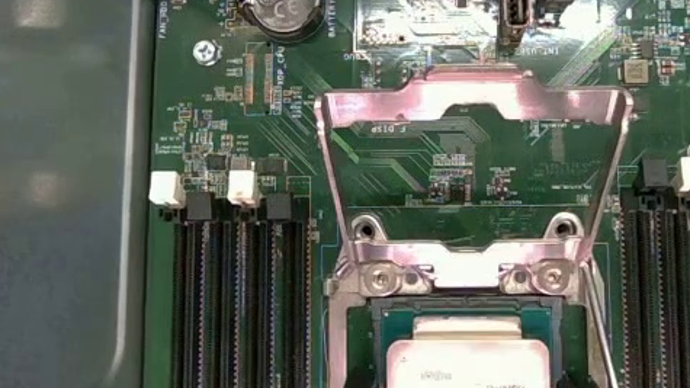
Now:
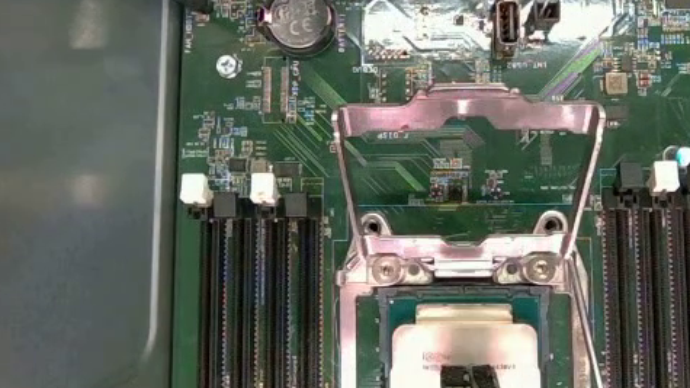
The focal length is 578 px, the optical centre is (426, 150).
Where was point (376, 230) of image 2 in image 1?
[370, 234]
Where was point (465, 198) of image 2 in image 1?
[468, 198]
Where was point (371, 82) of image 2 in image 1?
[364, 70]
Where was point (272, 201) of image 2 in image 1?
[252, 201]
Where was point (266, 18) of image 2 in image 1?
out of view
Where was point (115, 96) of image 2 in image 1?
[74, 84]
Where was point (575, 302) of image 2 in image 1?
[592, 315]
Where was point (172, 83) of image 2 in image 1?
[144, 71]
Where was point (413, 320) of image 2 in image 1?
[410, 335]
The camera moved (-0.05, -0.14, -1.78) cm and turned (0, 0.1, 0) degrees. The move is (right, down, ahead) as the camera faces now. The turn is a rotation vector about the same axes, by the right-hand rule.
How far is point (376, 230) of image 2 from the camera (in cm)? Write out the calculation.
Same point in image 1: (370, 234)
Lens distortion: small
With the camera's turn undone = (370, 234) rotated by (0, -0.1, 0) degrees = (369, 234)
Parallax in x = 369 - 376 = -7 px, too small to triangulate
Estimated depth ≈ 18.1 cm
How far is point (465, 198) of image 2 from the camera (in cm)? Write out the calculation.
Same point in image 1: (468, 198)
Lens distortion: small
With the camera's turn undone = (468, 198) rotated by (0, -0.1, 0) degrees = (467, 198)
Parallax in x = 467 - 465 = 2 px, too small to triangulate
Estimated depth ≈ 18.0 cm
